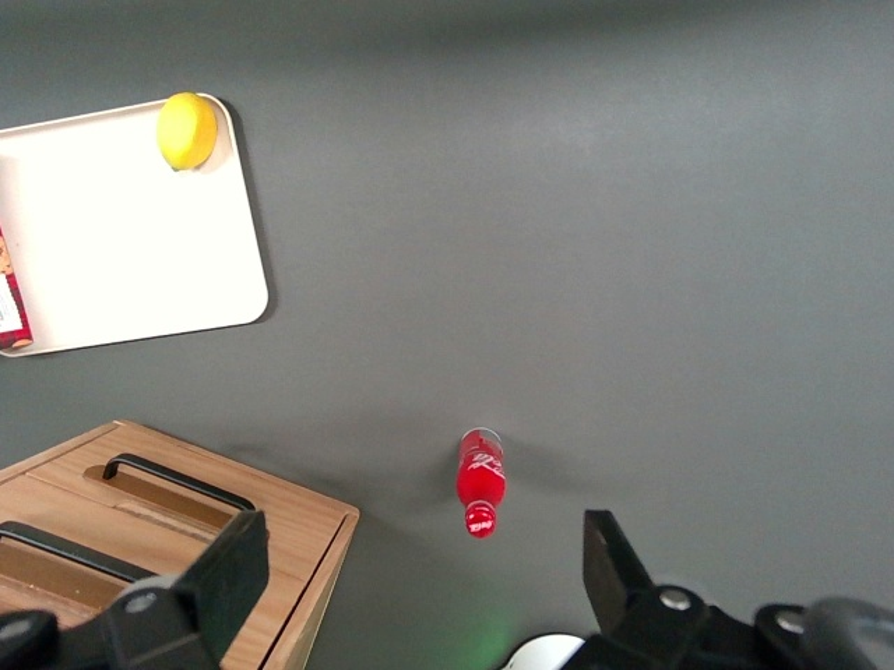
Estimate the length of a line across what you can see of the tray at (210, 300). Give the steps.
Physical span ≈ 27.0 cm
Edge pixels: (104, 113), (137, 339)
Span in pixels = √((137 − 104)² + (339 − 113)²) = 228 px
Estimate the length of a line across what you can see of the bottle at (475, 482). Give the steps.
Physical span ≈ 5.2 cm
Edge pixels: (456, 482), (506, 482)
Span in pixels = 506 − 456 = 50 px
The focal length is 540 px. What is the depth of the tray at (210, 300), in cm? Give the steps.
Distance = focal length × physical span ÷ span in pixels = 540 × 27.0 ÷ 228 = 63.9 cm
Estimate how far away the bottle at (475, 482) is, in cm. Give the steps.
Distance = focal length × physical span ÷ span in pixels = 540 × 5.2 ÷ 50 = 56.2 cm
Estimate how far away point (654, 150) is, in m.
0.60
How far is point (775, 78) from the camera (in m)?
0.58
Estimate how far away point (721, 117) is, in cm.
59.0
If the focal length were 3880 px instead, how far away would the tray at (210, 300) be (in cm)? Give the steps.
Distance = focal length × physical span ÷ span in pixels = 3880 × 27.0 ÷ 228 = 459.5 cm
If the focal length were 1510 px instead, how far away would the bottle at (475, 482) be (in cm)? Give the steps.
Distance = focal length × physical span ÷ span in pixels = 1510 × 5.2 ÷ 50 = 157.0 cm
